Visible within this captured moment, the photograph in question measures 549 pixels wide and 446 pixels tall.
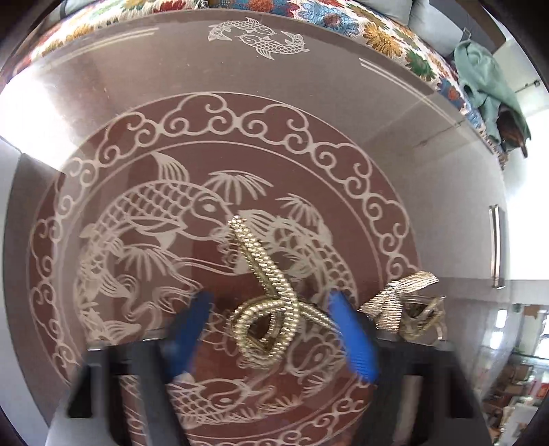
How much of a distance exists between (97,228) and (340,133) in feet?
0.67

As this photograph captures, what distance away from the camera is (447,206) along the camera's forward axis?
0.594 ft

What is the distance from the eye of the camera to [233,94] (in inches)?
5.48

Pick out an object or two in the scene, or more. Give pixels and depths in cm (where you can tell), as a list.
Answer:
- sparkly bow clip (401,301): 12.3 cm
- green cloth (487,79)

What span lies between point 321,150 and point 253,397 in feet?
0.64

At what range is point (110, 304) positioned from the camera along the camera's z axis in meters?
0.11

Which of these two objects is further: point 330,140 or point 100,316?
point 330,140

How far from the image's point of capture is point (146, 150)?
123 mm

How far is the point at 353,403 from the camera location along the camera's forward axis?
0.14 metres

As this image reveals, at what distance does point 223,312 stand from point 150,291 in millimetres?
50

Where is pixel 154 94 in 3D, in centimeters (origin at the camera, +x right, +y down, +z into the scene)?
(-9.5, -12.0, 12.6)

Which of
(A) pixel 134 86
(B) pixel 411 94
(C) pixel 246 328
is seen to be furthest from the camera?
(B) pixel 411 94

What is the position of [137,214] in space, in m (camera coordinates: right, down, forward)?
(-0.086, -0.016, 0.120)

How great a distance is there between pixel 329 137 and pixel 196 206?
0.12 m

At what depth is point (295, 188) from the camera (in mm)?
142

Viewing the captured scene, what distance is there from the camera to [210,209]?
0.426ft

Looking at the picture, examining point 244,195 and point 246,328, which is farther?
point 244,195

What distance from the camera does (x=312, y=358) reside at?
13.5 cm
